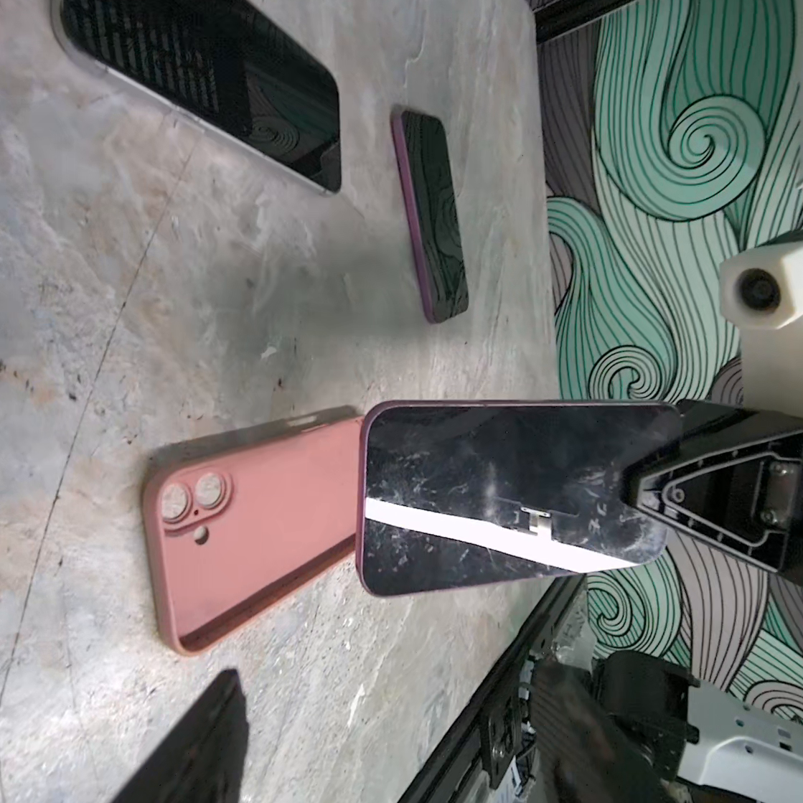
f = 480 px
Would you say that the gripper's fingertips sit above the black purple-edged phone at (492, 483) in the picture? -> No.
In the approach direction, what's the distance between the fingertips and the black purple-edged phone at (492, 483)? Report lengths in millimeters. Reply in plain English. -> 94 mm from the fingertips.
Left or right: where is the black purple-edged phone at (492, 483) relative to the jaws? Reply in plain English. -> Should be right.
